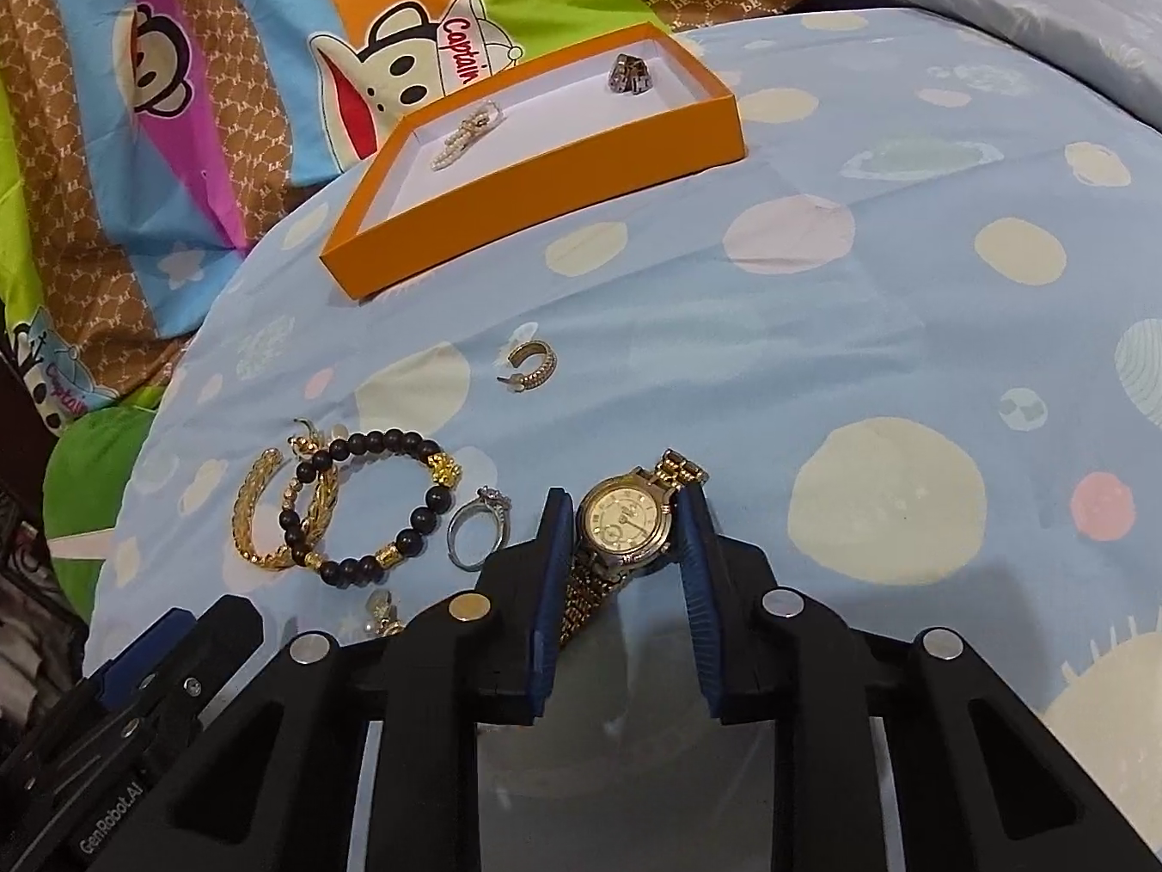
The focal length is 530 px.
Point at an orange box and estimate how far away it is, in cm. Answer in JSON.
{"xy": [581, 143], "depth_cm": 20.7}
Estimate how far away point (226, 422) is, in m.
0.23
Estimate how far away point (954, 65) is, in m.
0.23
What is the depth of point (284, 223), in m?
0.41
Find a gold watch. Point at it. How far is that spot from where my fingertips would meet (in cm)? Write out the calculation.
Where the fingertips would meet: at (630, 522), depth ≈ 12.9 cm
Gold watch: at (624, 512), depth ≈ 12.1 cm
Forward = object depth - fingertip depth = 12.1 - 12.9 = -0.8 cm
Right of the fingertips ≈ -0.1 cm
Down from the fingertips ≈ -0.5 cm
Straight-line distance = √(forward² + right² + down²) = √((-0.8)² + (-0.1)² + (-0.5)²) = 0.9 cm
